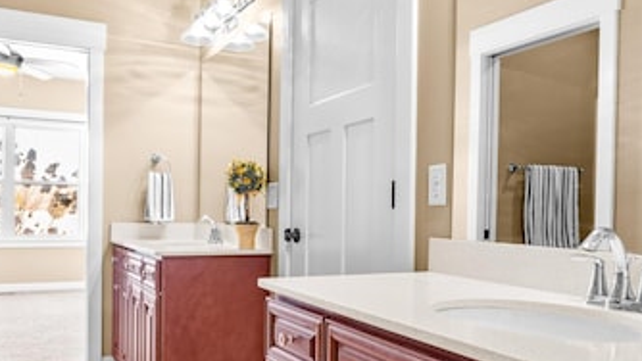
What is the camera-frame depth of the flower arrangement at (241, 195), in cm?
297.3
